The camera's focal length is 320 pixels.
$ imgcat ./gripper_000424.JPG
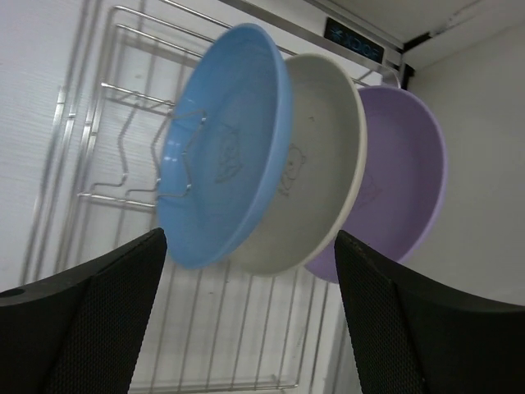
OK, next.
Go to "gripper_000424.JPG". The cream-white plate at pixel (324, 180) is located 0.128 m from the end effector's fingertips.
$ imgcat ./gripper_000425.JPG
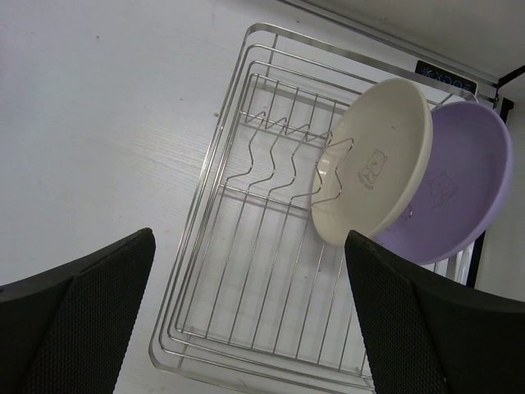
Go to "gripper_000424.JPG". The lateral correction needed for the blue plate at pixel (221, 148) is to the left.
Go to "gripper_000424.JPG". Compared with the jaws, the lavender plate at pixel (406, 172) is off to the right.
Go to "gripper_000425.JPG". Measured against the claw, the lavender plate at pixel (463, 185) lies right.
